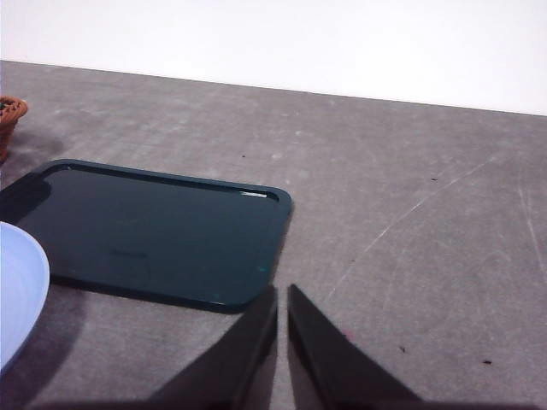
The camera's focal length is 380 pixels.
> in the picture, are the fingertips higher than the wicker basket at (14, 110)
no
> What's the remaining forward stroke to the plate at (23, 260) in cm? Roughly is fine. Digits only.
14
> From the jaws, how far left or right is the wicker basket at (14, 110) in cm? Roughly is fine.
left: 27
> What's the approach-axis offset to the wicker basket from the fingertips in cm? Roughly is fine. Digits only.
30
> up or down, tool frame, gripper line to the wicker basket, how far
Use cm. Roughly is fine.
up: 2
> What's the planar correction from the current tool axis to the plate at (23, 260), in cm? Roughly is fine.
left: 18, down: 6
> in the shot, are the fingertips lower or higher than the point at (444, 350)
higher
